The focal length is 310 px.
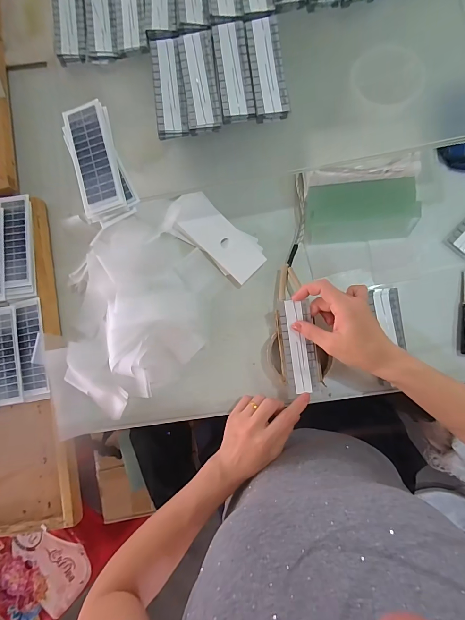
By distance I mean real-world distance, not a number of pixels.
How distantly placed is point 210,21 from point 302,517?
1.904 ft

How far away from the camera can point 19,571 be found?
0.773 m

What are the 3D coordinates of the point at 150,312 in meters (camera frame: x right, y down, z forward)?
(-0.118, 0.004, 0.449)

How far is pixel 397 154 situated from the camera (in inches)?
15.79

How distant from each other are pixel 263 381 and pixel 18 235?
1.460 feet

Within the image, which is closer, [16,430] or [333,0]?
[333,0]

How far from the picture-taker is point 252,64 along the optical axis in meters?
0.403

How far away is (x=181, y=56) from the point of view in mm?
418

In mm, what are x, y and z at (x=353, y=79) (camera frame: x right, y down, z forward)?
(153, -291, 404)

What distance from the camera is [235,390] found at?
462mm

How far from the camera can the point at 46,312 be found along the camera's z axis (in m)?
0.482

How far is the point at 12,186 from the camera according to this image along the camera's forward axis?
515 millimetres

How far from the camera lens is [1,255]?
0.488 m

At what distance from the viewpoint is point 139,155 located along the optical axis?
0.435m

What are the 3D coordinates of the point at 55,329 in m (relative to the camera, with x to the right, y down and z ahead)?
(-0.275, 0.031, 0.487)

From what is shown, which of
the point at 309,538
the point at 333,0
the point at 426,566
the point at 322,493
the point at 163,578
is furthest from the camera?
the point at 333,0

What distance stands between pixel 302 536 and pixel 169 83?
1.725 ft

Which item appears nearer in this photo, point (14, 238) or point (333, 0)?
point (333, 0)

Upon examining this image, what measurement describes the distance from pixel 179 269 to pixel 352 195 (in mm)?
271

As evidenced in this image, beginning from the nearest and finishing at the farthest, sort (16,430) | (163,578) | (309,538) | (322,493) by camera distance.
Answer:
(309,538), (322,493), (163,578), (16,430)

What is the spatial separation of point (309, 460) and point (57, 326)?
0.419 m

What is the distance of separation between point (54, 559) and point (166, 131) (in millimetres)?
995
